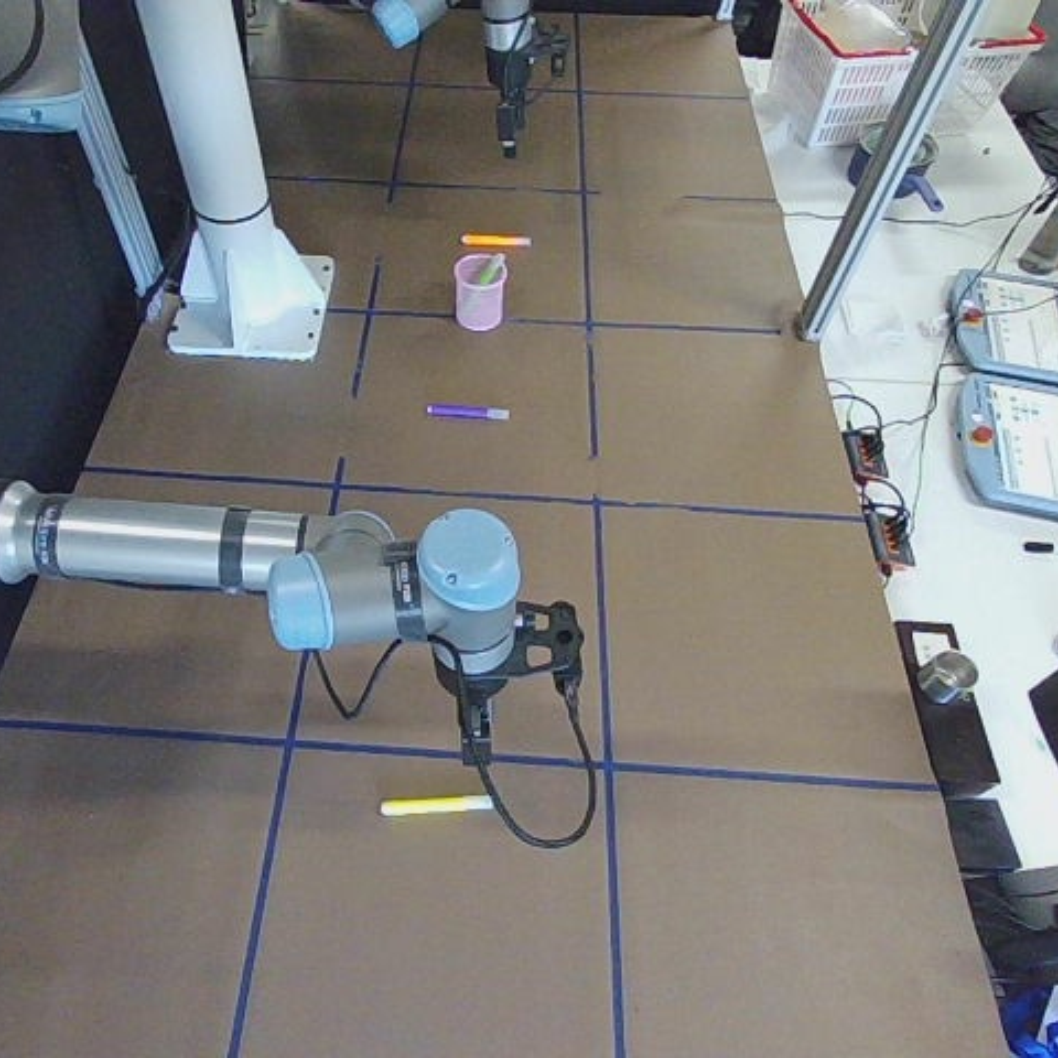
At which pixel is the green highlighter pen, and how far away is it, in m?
(494, 265), 1.425 m
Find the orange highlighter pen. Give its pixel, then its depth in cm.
(470, 239), 160.0 cm
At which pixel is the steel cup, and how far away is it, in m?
(944, 675), 1.082 m
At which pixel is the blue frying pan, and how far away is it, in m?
(915, 181), 1.762 m
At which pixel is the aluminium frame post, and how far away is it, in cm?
(940, 34), 103.0 cm
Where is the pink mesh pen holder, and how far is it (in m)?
(479, 289), 1.380 m
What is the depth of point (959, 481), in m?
1.388
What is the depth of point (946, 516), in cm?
135.2
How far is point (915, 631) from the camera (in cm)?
114.6
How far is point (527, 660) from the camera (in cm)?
72.1
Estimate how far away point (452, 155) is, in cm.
177.5
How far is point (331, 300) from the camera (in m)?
1.487
